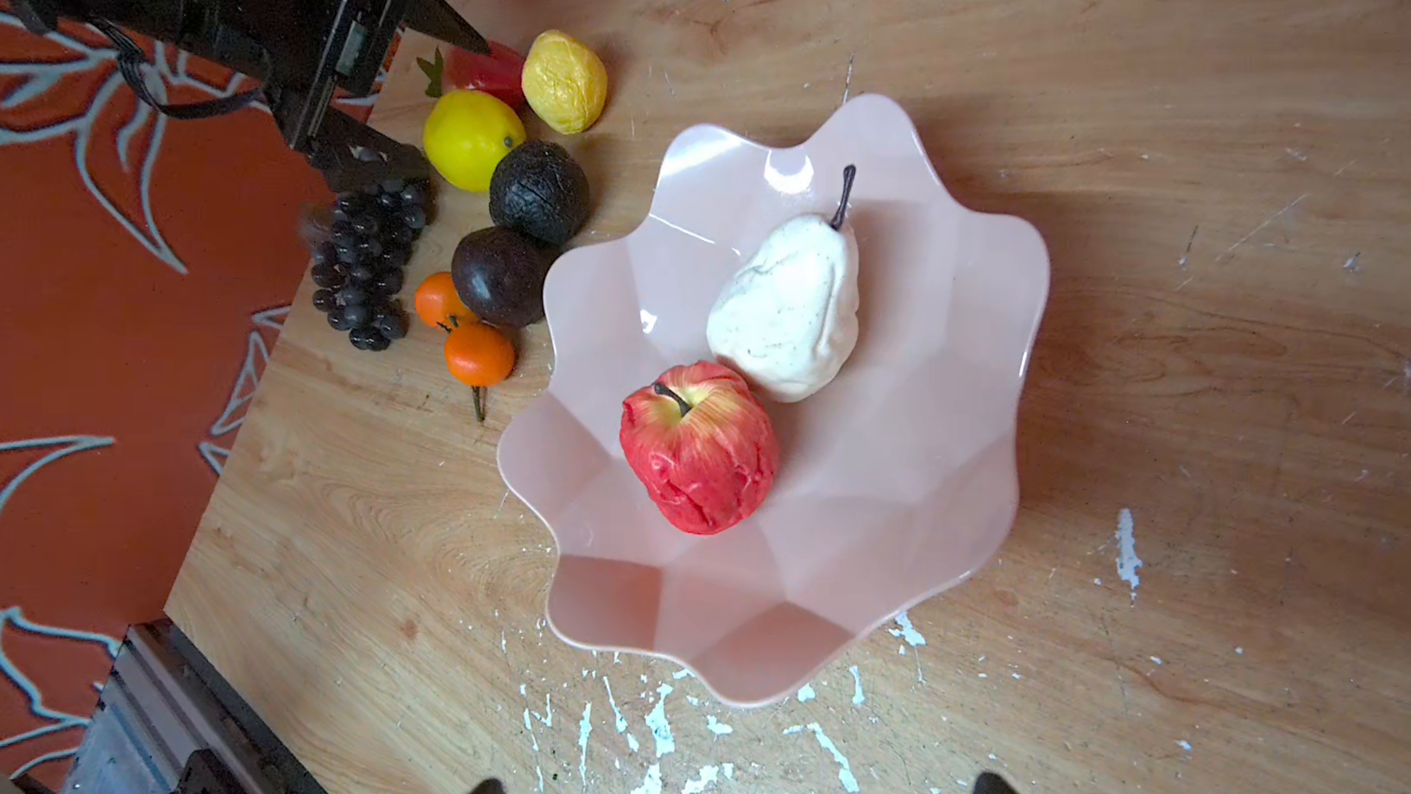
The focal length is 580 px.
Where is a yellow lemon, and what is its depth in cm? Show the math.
Location: (475, 129)
Edge pixels: (442, 174), (497, 98)
Size in the image = sqrt((497 - 442)**2 + (174 - 98)**2) = 94 px
True size ~ 6.6 cm
Distance = focal length * true size / size in the image = 580 * 6.6 / 94 = 40.7 cm
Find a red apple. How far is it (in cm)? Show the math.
Location: (699, 437)
Edge pixels: (659, 377), (747, 516)
Size in the image = sqrt((747 - 659)**2 + (516 - 377)**2) = 165 px
True size ~ 7.3 cm
Distance = focal length * true size / size in the image = 580 * 7.3 / 165 = 25.7 cm
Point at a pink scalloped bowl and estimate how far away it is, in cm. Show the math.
Location: (883, 517)
Edge pixels: (699, 675), (869, 95)
Size in the image = sqrt((869 - 699)**2 + (675 - 95)**2) = 604 px
True size ~ 23.7 cm
Distance = focal length * true size / size in the image = 580 * 23.7 / 604 = 22.8 cm
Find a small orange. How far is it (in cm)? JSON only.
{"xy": [440, 308], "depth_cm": 41.1}
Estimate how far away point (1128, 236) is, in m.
0.253
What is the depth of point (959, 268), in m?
0.237
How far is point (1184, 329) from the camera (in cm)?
23.6
